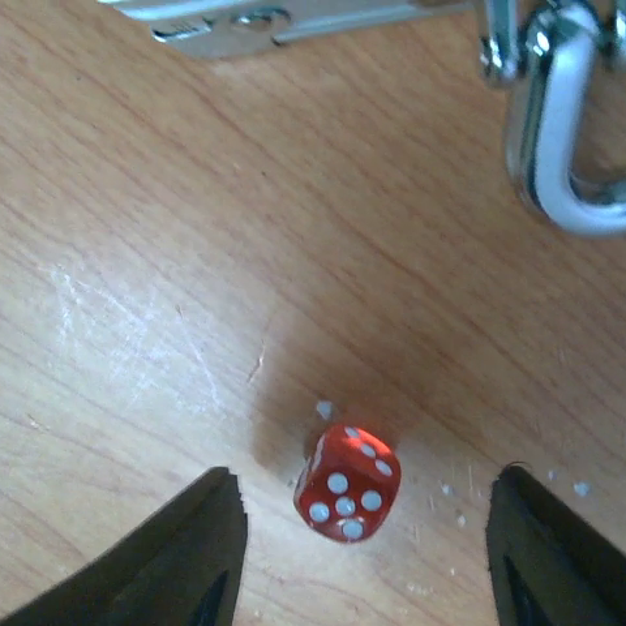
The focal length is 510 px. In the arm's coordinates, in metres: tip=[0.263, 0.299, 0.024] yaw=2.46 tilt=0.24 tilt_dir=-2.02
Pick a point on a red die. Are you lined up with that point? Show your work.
Red die: pixel (348, 483)
Going straight down, the gripper lands at: (364, 493)
Offset right in the image ≈ -0.003 m
Offset up in the image ≈ 0.004 m
Image right, in the arm's axes = (cos(yaw), sin(yaw)) = (cos(2.46), sin(2.46)) = (-0.777, 0.630)
Image up, in the arm's axes = (-sin(yaw), cos(yaw)) = (-0.630, -0.777)
Move = offset right × image right + offset up × image up = -0.003 × (-0.777, 0.630) + 0.004 × (-0.630, -0.777) = (0.000, -0.005) m
Target = tip + move = (0.263, 0.299) + (0.000, -0.005) = (0.263, 0.294) m
Length of the move = √(0.000² + (-0.005)²) = 0.005 m
Lined up (within 0.02 m)? 0.005 < 0.02, so yes
